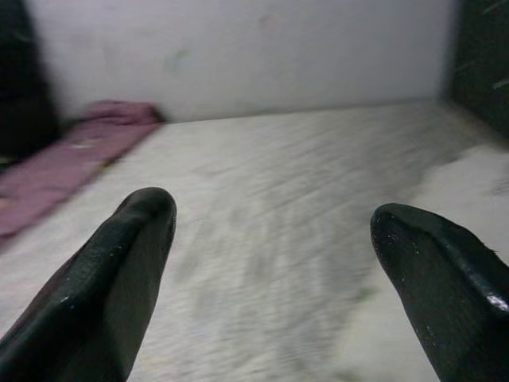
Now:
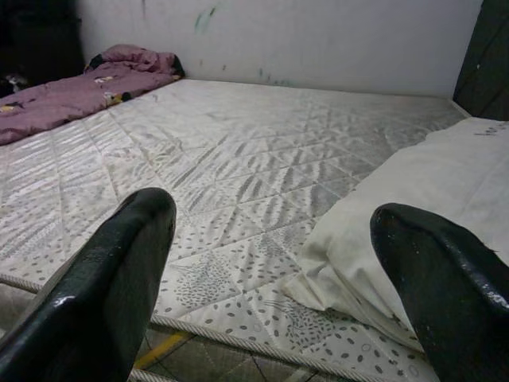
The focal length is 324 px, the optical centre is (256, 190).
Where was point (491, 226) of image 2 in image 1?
out of view
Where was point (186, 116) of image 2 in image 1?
[173, 177]
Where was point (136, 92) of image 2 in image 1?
[117, 154]
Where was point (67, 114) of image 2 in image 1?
[50, 200]
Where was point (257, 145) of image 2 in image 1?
[251, 206]
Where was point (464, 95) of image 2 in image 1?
[453, 97]
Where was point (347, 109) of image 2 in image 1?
[336, 134]
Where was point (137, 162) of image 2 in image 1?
hidden
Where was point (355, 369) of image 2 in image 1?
out of view
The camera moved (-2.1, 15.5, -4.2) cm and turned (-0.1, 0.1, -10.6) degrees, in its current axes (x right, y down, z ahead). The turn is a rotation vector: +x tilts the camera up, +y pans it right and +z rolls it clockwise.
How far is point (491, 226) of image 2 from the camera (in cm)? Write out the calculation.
Match in image 1: out of view, so can't triangulate
Depth: about 32.1 cm
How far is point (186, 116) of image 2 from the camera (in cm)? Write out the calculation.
Match in image 1: (173, 177)
Lens distortion: small
With the camera's turn undone = (173, 177) rotated by (0.1, -0.1, 10.6) degrees = (176, 161)
Shift in y = 161 - 116 = 45 px
Pixels from centre = 161 - 190 = -29 px
Depth = (focal length * move down - pixels from centre * move ahead) / shift = (324 * 15.5 - (-29) * (-4.2)) / 45 = (5022 - 121.8) / 45 = 4900.2 / 45 = 108.9 cm
